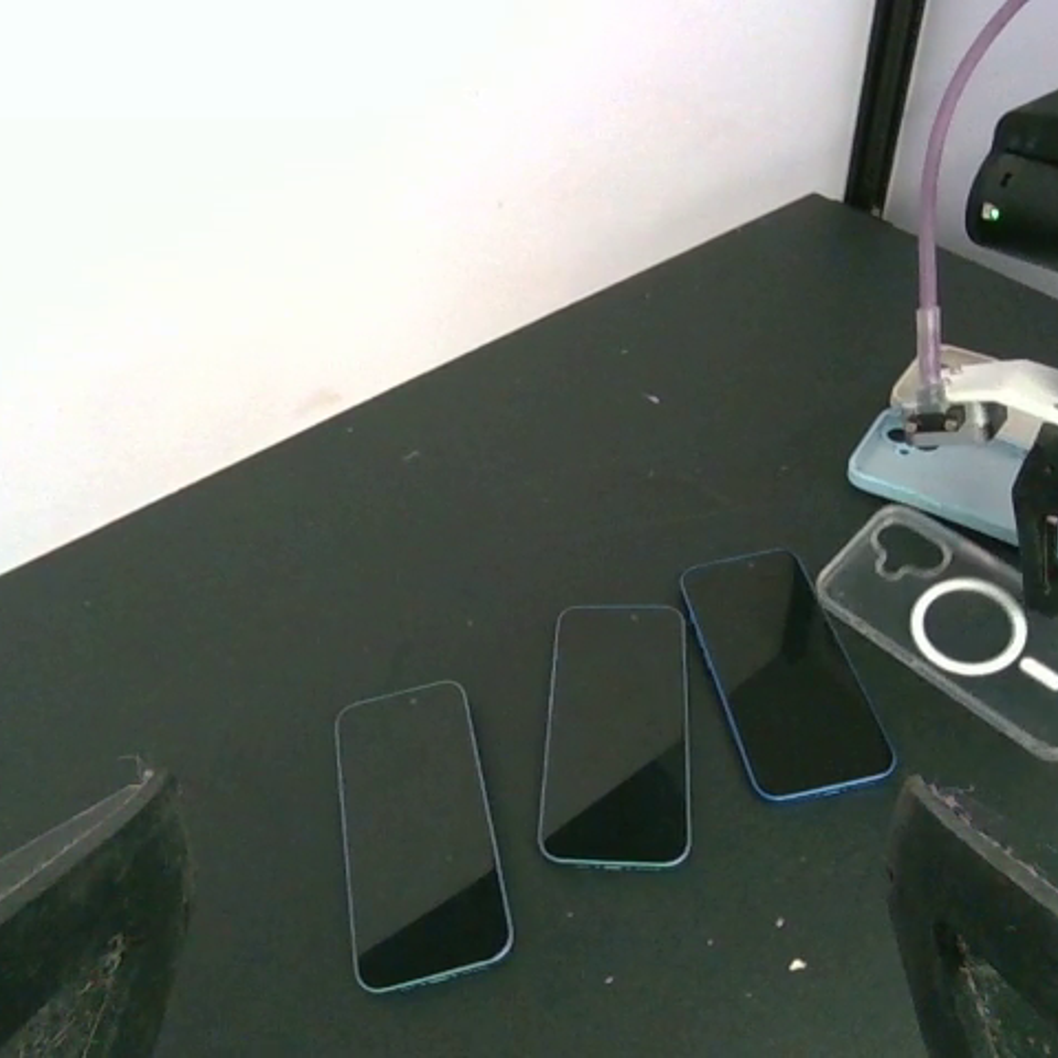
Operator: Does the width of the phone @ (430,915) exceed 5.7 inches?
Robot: nope
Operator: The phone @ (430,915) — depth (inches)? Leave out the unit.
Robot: 15.3
